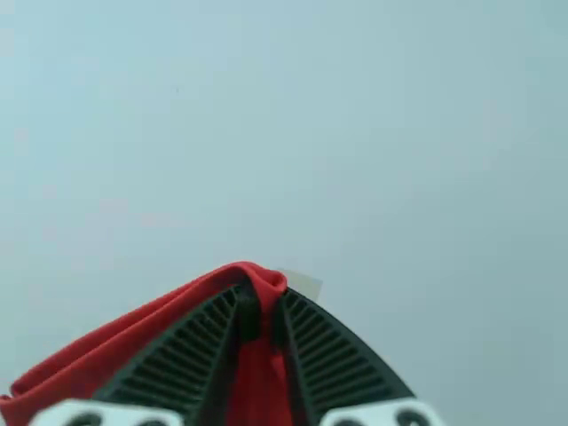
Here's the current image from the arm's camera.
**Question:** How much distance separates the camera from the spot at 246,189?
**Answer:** 0.366 m

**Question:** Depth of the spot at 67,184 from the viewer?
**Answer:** 0.351 m

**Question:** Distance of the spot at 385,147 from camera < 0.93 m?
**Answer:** yep

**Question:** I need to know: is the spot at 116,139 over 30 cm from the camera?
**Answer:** yep

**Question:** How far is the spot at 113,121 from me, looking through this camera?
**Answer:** 0.365 m

